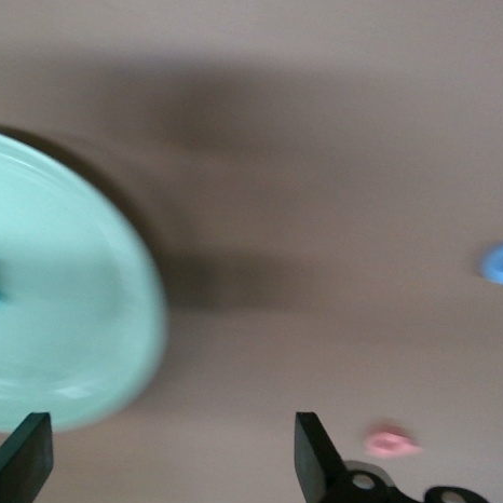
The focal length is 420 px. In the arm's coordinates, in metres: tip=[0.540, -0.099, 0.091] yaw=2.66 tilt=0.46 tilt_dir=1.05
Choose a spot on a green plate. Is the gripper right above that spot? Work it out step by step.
Green plate: at (26, 194)
Where the gripper would land: (185, 284)
Gap right in the image ≈ -0.078 m
Gap up in the image ≈ 0.061 m
Image right, in the arm's axes = (cos(yaw), sin(yaw)) = (cos(2.66), sin(2.66)) = (-0.886, 0.463)
Image up, in the arm's axes = (-sin(yaw), cos(yaw)) = (-0.463, -0.886)
Move = gap right × image right + gap up × image up = -0.078 × (-0.886, 0.463) + 0.061 × (-0.463, -0.886) = (0.041, -0.090) m
New position = tip + move = (0.540, -0.099) + (0.041, -0.090) = (0.581, -0.189) m
Length of the move = √(0.041² + (-0.090)²) = 0.099 m
Lined up (within 0.02 m)? 0.099 ≥ 0.02, so no
